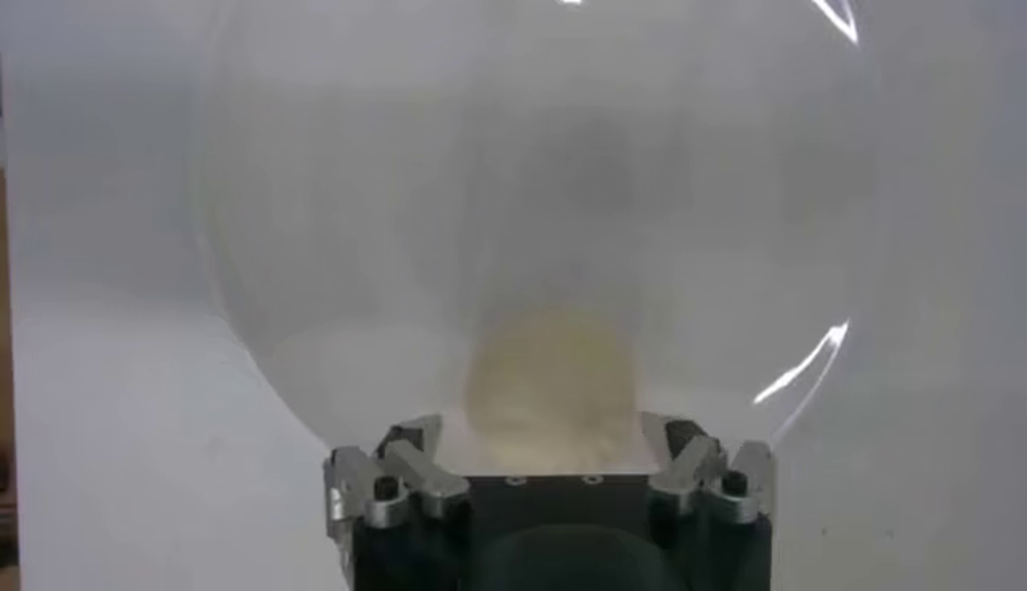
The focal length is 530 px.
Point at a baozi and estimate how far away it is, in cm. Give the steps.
Pixel: (549, 384)
Edge pixels: (465, 393), (634, 388)
Apparent size = √((634 − 465)² + (393 − 388)²) = 169 px
Physical size ≈ 8.4 cm
Depth = focal length × physical size ÷ apparent size = 530 × 8.4 ÷ 169 = 26.3 cm
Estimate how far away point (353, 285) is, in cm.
24.3
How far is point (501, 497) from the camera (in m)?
0.157
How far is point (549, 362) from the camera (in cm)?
26.0
